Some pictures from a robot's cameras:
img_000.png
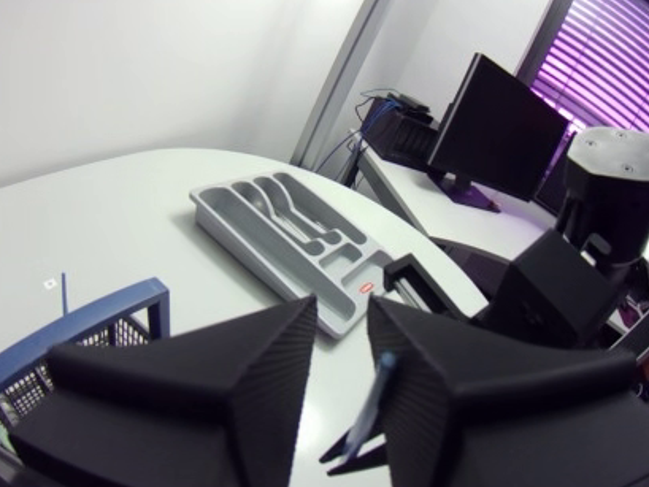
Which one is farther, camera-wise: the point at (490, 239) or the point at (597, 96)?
The point at (597, 96) sits farther back.

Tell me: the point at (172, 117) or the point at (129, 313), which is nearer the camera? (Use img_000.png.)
That's the point at (129, 313).

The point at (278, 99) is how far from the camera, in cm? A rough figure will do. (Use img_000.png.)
113 cm or so.

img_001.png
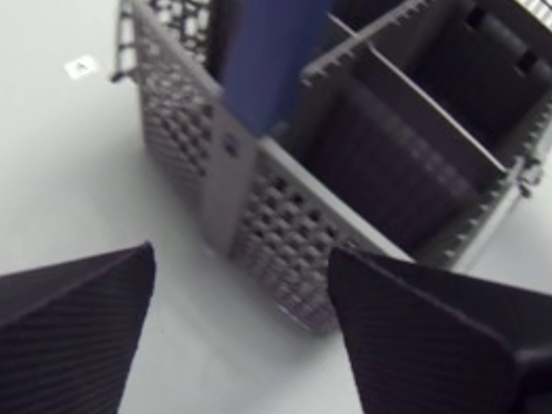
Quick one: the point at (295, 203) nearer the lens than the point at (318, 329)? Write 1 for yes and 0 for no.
1

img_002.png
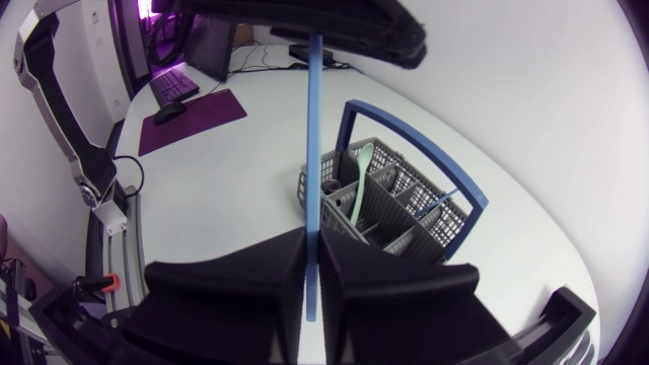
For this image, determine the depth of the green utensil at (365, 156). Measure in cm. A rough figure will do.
It's about 31 cm away.

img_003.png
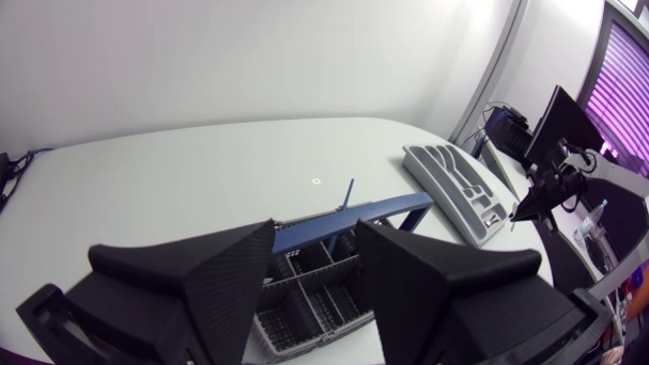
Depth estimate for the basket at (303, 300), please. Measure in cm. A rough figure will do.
Somewhere near 26 cm.

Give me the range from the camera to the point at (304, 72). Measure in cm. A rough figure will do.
The depth is 65 cm.

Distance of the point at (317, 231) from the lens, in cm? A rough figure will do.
Looks like 19 cm.

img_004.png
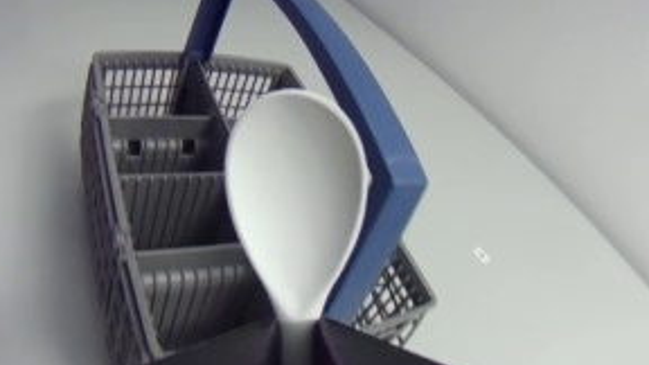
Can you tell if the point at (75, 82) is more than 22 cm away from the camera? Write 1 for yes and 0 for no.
1

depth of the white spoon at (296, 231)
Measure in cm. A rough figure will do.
10 cm from the camera.

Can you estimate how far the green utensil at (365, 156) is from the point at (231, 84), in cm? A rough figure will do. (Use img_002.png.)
It comes to 72 cm.

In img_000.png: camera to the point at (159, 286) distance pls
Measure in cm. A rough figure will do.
The point at (159, 286) sits about 24 cm away.

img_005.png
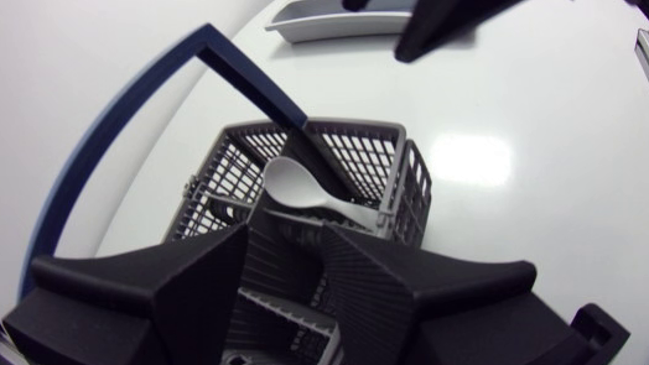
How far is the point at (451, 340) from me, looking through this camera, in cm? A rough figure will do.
That's 4 cm.

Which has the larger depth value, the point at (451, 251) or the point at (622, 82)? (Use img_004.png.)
The point at (622, 82) is deeper.

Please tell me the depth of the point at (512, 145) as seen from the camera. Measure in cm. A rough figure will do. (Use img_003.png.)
Estimated at 113 cm.

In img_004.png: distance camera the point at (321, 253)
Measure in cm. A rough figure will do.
Approximately 10 cm.

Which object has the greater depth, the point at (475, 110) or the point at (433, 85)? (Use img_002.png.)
It's the point at (433, 85).

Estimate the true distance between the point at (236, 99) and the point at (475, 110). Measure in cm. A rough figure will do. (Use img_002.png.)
Straight line: 77 cm.

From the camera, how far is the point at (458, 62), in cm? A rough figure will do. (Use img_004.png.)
It's 79 cm away.

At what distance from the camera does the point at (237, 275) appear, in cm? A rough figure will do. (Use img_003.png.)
Its depth is about 7 cm.

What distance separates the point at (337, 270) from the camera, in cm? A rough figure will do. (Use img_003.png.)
Roughly 31 cm from the viewpoint.

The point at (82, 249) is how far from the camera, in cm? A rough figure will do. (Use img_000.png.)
Approximately 46 cm.

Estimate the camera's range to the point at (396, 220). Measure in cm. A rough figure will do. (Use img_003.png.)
Maybe 53 cm.

